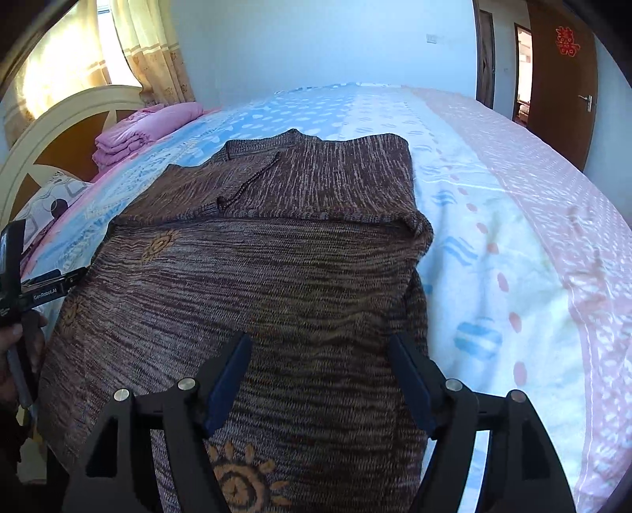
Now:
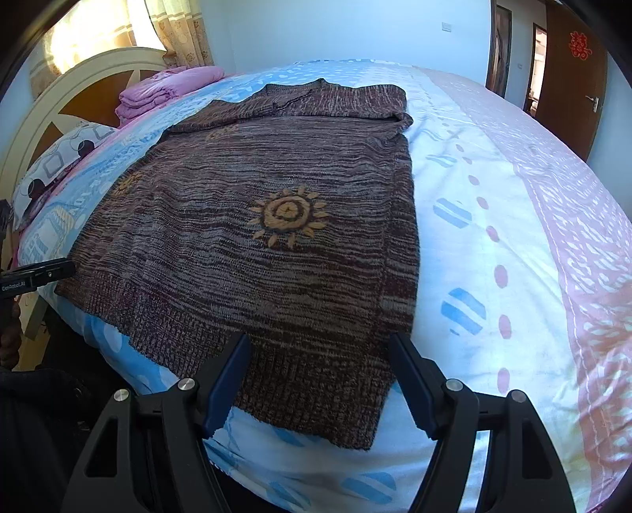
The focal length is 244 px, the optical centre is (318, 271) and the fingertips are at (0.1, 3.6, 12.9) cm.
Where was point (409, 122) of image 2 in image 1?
[428, 241]
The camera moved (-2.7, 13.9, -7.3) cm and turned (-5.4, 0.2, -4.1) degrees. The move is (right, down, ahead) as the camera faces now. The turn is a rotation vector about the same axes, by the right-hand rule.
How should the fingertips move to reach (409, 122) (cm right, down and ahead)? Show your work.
In image 1: (428, 241)
Lens distortion: too large to triangulate
Depth by eye ≈ 23.0 cm
Right of the camera ≈ 10.6 cm
Down from the camera ≈ -17.4 cm
Offset = (right, down, depth) - fingertips = (10.6, -17.4, 23.0) - (0.1, 3.6, 12.9) = (10.5, -21.0, 10.1) cm
Would the fingertips close on that exact spot? no
